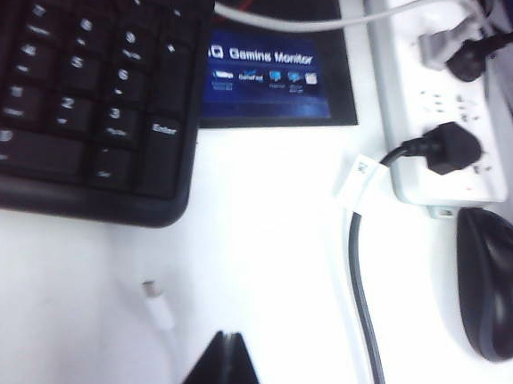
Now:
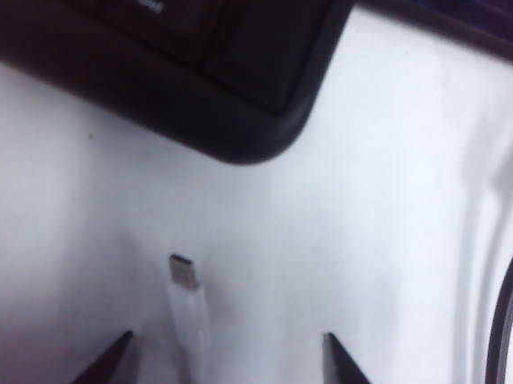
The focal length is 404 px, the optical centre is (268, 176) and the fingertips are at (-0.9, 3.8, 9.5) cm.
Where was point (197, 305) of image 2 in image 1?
[161, 304]
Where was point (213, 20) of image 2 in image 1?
[132, 171]
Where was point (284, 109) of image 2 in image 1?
[174, 196]
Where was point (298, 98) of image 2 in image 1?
[180, 189]
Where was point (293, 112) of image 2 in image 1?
[180, 195]
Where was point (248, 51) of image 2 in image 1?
[150, 178]
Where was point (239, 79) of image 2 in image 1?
[150, 190]
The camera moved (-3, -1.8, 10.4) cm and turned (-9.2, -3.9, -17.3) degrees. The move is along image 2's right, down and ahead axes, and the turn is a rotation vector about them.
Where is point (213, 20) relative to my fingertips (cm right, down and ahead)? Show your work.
In image 1: (132, 171)
Lens distortion: small
Corrected for the turn = (132, 171) rotated by (9.2, 3.9, 17.3) degrees = (176, 71)
Shift in y = 71 - 20 = 51 px
Pixels from centre = 71 - 176 = -105 px
Depth = (focal length * move down - pixels from centre * move ahead) / shift = (404 * (-1.8) - (-105) * 10.4) / 51 = (-727.2 - (-1092)) / 51 = 364.8 / 51 = 7.2 cm
Right of the camera = (x - centre x) * depth / focal length = (213 - 268) * 7.2 / 404 = -1.0 cm
Down from the camera = (y - centre y) * depth / focal length = (20 - 176) * 7.2 / 404 = -2.8 cm
Offset = (right, down, depth) - fingertips = (-1.0, -2.8, 7.2) - (-0.9, 3.8, 9.5) = (-0.1, -6.6, -2.3) cm
Between the fingers? no
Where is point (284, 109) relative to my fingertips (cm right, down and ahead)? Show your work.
In image 1: (174, 196)
Lens distortion: small
Corrected for the turn = (174, 196) rotated by (9.2, 3.9, 17.3) degrees = (209, 107)
Shift in x = 209 - 284 = -75 px
Pixels from centre = 209 - 268 = -59 px
Depth = (focal length * move right - pixels from centre * move ahead) / shift = (404 * (-3) - (-59) * 10.4) / (-75) = (-1212 - (-613.6)) / (-75) = -598.4 / (-75) = 8.0 cm
Right of the camera = (x - centre x) * depth / focal length = (284 - 268) * 8.0 / 404 = 0.3 cm
Down from the camera = (y - centre y) * depth / focal length = (109 - 176) * 8.0 / 404 = -1.3 cm
Offset = (right, down, depth) - fingertips = (0.3, -1.3, 8.0) - (-0.9, 3.8, 9.5) = (1.2, -5.1, -1.5) cm
Between the fingers? no
